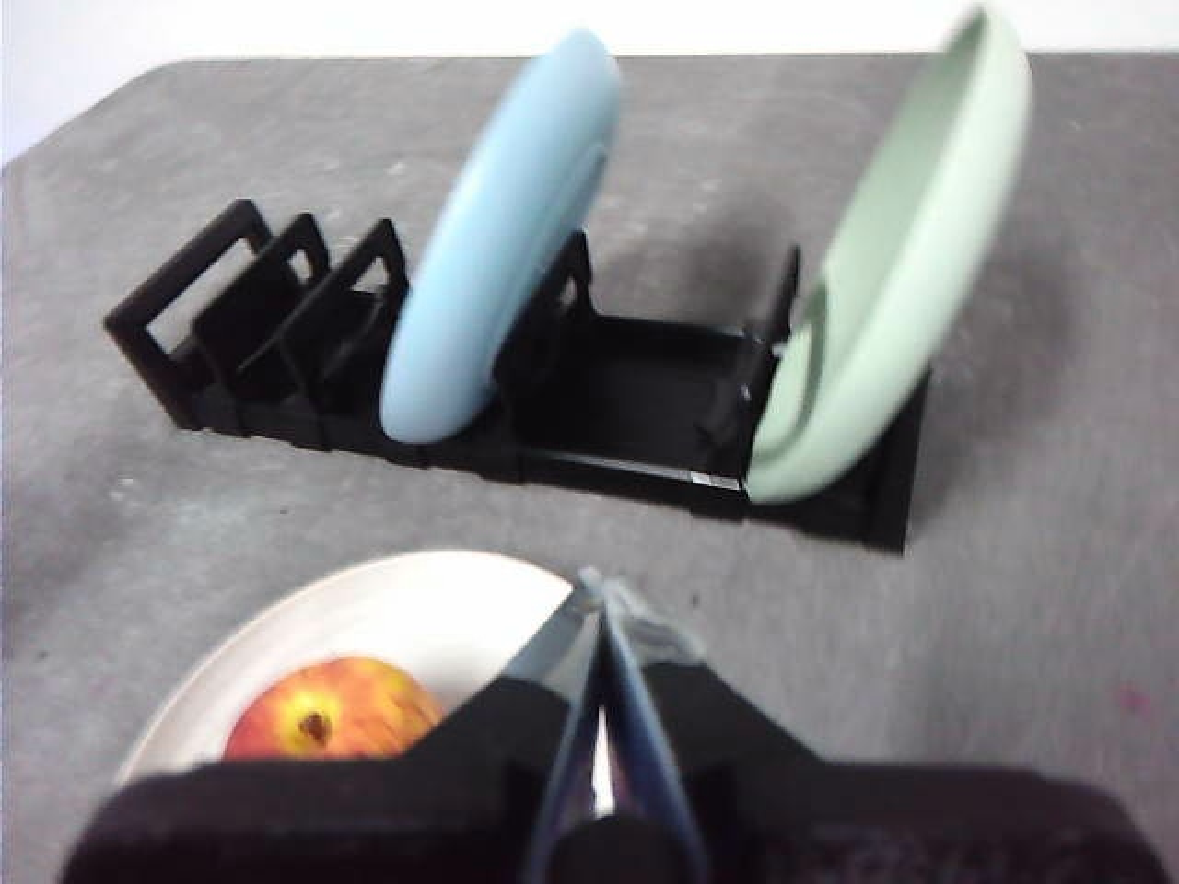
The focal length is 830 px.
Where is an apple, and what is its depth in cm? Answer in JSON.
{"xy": [332, 713], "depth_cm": 26.6}
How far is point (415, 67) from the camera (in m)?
0.79
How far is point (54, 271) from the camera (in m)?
0.63
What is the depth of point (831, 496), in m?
0.34
